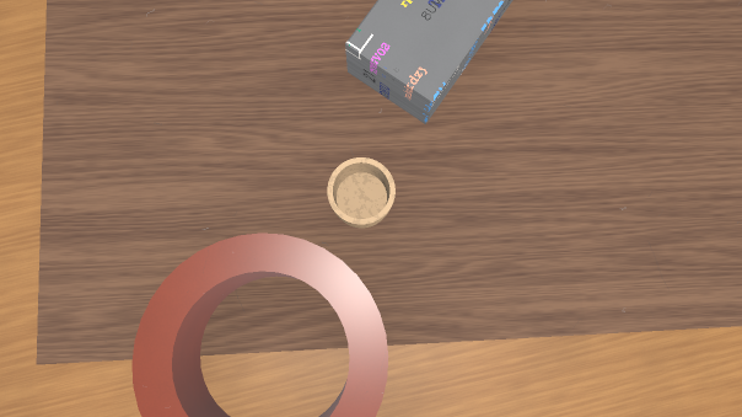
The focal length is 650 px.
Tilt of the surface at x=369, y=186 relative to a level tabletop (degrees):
0 deg
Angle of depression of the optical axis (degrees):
81 deg
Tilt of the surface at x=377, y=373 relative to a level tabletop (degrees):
0 deg
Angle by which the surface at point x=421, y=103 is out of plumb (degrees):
0 deg
